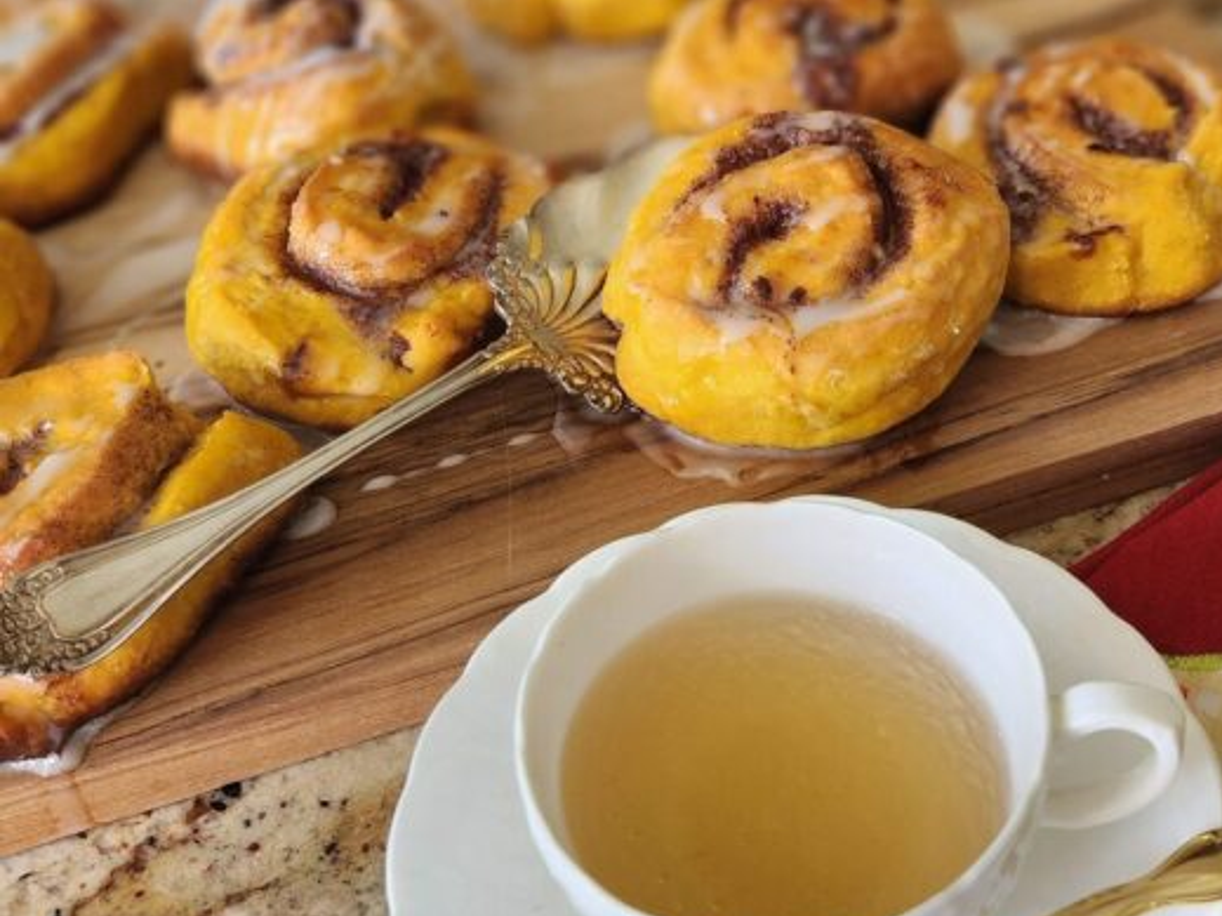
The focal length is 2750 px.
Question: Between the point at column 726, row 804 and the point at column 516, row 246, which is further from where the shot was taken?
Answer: The point at column 516, row 246 lies farther out.

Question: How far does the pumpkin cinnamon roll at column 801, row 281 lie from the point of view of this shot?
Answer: Close to 58.9 cm.

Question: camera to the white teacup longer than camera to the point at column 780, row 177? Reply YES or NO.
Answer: NO

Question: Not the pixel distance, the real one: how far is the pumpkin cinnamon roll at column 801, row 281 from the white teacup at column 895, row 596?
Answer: My estimate is 10.0 cm.

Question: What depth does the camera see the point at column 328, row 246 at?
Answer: Approximately 62.7 cm.

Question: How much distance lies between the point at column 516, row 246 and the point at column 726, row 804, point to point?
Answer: Around 18.4 cm, point to point.

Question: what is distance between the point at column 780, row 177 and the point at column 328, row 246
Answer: Roughly 10.6 cm.

